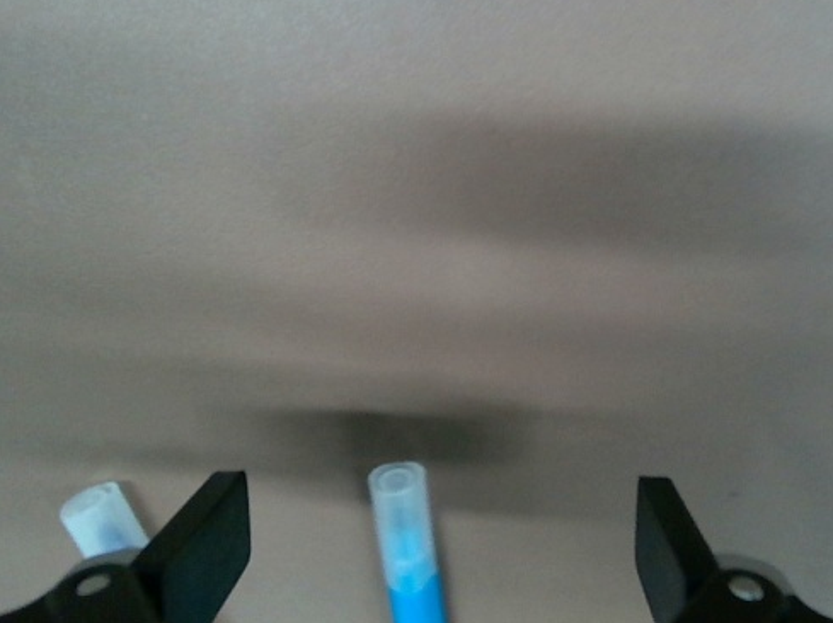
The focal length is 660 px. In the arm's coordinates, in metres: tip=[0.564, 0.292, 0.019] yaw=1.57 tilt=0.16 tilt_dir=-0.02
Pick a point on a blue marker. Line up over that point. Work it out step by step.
Blue marker: pixel (399, 485)
Spot straight below the gripper: (454, 440)
Gap right in the picture ≈ -0.016 m
Gap up in the picture ≈ -0.012 m
Picture right, in the arm's axes = (cos(yaw), sin(yaw)) = (cos(1.57), sin(1.57)) = (0.001, 1.000)
Picture up, in the arm's axes = (-sin(yaw), cos(yaw)) = (-1.000, 0.001)
Move = gap right × picture right + gap up × picture up = -0.016 × (0.001, 1.000) + (-0.012) × (-1.000, 0.001) = (0.012, -0.016) m
Goal = tip + move = (0.564, 0.292) + (0.012, -0.016) = (0.576, 0.276) m
Distance to move = √(0.012² + (-0.016)²) = 0.02000 m
Lined up already (within 0.02 m)? 0.02000 ≥ 0.02, so no
